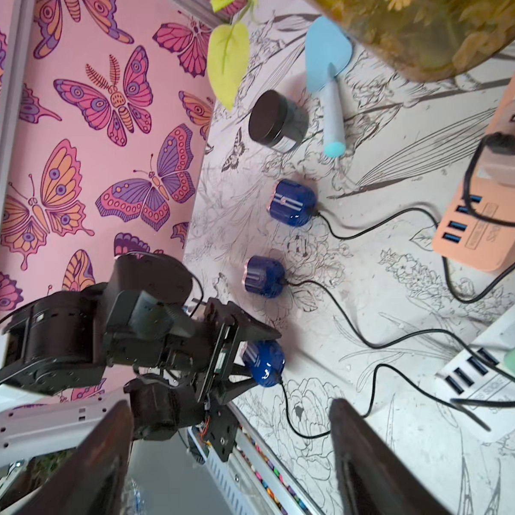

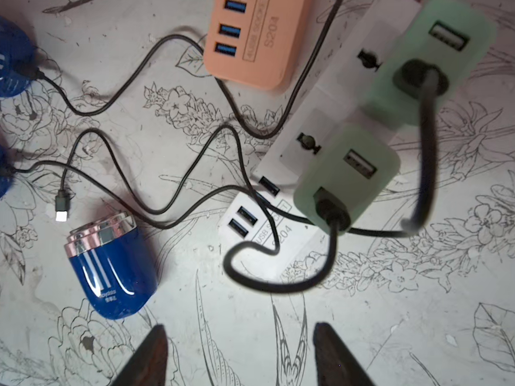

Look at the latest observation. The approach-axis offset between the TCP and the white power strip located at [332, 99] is 9.6cm.
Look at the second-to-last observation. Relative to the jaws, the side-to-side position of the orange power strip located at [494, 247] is 19.1cm to the right.
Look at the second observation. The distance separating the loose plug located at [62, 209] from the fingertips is 20.8cm.
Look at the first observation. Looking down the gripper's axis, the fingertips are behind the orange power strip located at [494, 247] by 12.9cm.
